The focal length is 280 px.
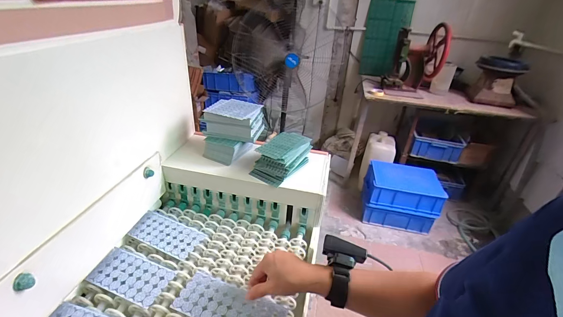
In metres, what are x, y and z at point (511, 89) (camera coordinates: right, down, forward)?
(1.481, -0.445, 1.812)

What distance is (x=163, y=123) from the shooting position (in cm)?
71.9

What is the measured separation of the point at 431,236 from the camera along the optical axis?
6.561 feet

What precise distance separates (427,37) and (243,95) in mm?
1677

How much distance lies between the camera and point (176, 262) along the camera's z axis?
1.902 feet

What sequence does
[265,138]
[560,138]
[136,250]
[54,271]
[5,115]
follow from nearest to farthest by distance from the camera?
[5,115] → [54,271] → [136,250] → [560,138] → [265,138]

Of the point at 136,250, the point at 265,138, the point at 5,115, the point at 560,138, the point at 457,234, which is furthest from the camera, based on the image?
the point at 265,138

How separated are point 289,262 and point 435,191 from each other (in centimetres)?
174.1

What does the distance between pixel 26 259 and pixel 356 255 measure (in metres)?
0.50

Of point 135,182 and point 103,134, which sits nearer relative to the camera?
point 103,134

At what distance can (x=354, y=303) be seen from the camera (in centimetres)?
43.2

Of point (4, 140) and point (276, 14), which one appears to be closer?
point (4, 140)

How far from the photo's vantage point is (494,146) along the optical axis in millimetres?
1968

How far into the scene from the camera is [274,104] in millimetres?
2704

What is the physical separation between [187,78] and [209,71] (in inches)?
82.64

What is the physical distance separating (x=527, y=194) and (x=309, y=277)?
2116mm

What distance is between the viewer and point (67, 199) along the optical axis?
548 millimetres

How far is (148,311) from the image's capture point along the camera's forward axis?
1.623 feet

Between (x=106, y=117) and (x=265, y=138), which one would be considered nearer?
(x=106, y=117)

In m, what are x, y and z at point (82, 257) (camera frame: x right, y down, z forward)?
(-0.411, 0.204, 0.581)

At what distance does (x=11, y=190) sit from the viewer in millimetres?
481

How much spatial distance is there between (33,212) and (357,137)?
2122 millimetres

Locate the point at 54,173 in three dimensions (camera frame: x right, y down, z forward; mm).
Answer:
(-425, 27, 526)
